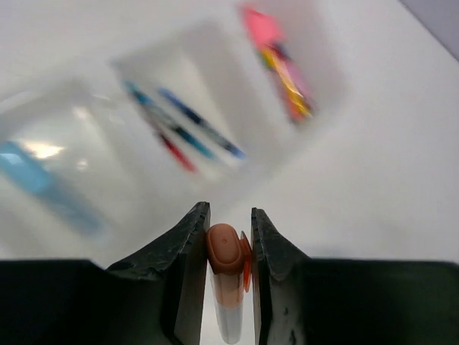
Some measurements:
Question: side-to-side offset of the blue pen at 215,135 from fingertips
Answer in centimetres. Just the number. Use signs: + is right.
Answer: -2.7

